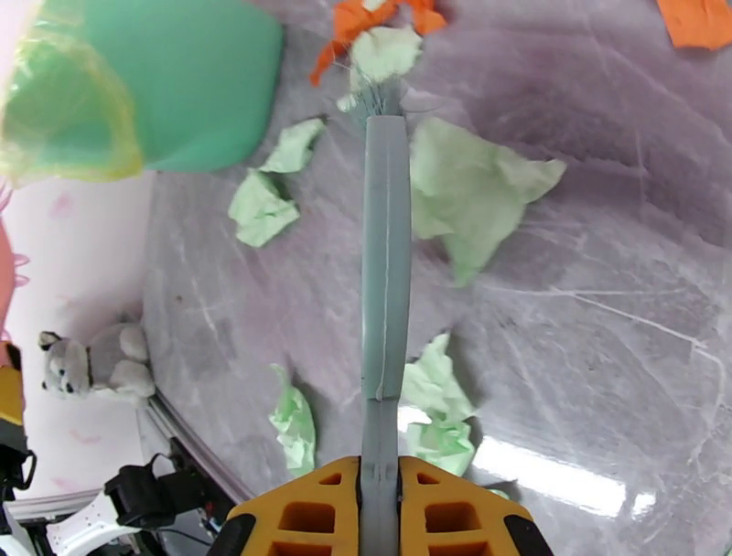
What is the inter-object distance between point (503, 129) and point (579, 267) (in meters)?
0.091

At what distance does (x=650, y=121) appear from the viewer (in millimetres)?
151

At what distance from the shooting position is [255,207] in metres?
0.319

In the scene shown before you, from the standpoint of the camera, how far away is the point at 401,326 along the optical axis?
0.078m

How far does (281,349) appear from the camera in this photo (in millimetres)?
332

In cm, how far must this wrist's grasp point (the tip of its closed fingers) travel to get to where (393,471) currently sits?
1.8

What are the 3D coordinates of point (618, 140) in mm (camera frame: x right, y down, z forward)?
(130, -74, 164)

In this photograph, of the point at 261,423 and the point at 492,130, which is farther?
the point at 261,423

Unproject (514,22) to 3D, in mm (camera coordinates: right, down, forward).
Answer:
(90, -166, 194)

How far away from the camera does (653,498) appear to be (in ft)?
0.472

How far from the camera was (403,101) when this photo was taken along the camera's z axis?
24.9 centimetres

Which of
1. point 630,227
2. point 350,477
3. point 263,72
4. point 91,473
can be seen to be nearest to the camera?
point 350,477

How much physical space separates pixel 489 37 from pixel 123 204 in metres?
0.650

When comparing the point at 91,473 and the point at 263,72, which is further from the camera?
the point at 91,473

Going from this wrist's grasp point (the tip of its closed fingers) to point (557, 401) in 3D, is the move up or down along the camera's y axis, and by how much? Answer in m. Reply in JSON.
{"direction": "down", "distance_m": 0.019}

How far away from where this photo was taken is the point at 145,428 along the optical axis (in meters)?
0.633

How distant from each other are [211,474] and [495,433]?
1.367ft

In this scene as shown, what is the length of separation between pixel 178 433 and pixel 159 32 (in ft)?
1.771

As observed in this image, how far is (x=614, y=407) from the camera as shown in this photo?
6.61 inches

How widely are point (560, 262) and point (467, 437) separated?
0.381 ft

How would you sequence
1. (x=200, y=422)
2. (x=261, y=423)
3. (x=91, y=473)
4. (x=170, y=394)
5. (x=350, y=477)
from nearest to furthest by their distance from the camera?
1. (x=350, y=477)
2. (x=261, y=423)
3. (x=200, y=422)
4. (x=170, y=394)
5. (x=91, y=473)

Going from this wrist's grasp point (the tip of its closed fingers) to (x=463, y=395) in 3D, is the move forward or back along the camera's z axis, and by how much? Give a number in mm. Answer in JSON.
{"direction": "forward", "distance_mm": 135}

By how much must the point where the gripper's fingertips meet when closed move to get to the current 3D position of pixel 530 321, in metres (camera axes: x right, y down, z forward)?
(0.083, -0.026, 0.110)

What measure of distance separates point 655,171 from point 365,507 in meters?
0.198

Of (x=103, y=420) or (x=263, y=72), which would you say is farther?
(x=103, y=420)

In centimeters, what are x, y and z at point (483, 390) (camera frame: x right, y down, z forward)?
(6.4, 6.6, 21.7)

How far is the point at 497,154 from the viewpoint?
8.11 inches
